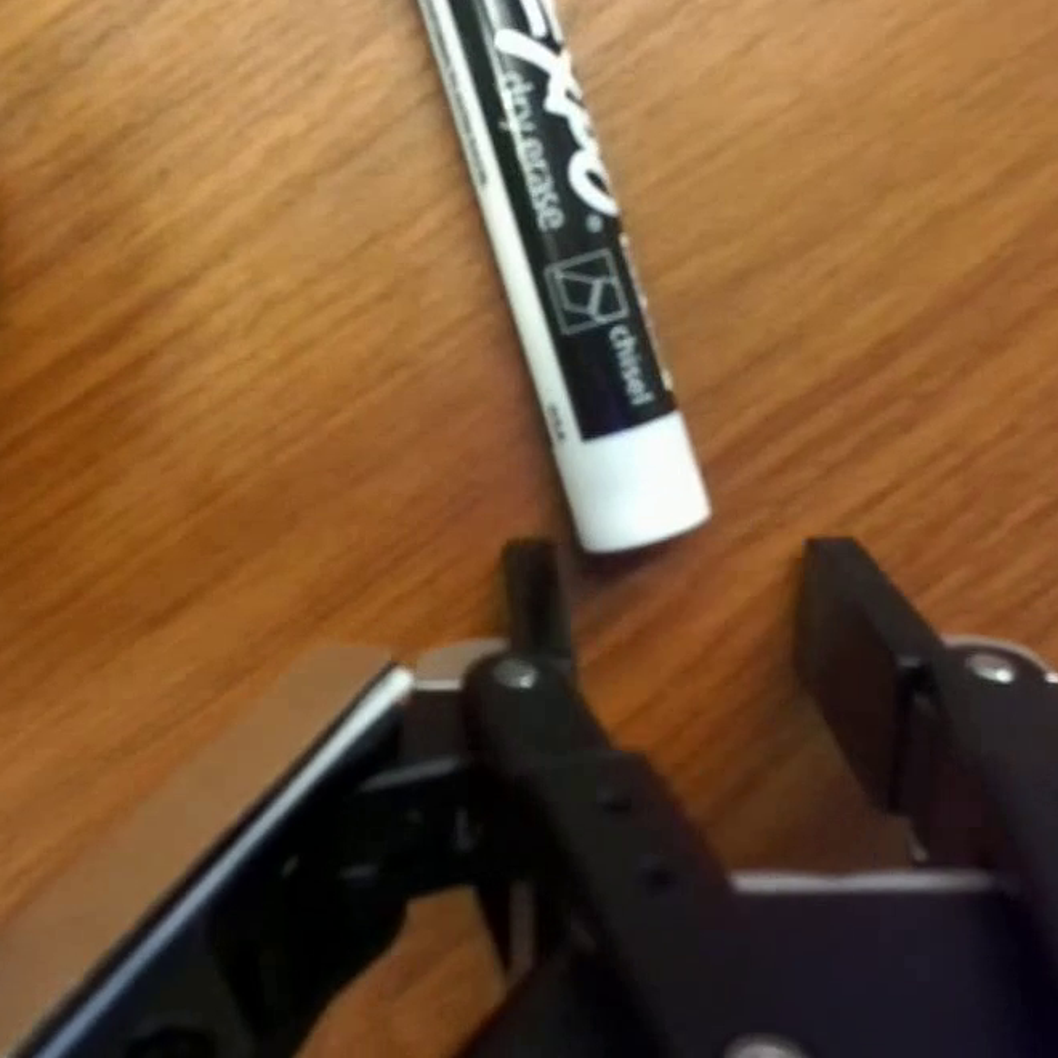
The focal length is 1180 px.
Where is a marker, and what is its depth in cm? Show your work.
Pixel: (611, 491)
Edge pixels: (489, 234), (615, 196)
Size in the image = sqrt((615 - 489)^2 + (234 - 196)^2) = 132 px
True size: about 1.8 cm
Depth = focal length * true size / size in the image = 1180 * 1.8 / 132 = 16.1 cm
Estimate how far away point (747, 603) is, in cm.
15.6
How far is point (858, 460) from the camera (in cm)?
17.5
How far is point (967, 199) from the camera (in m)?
0.171
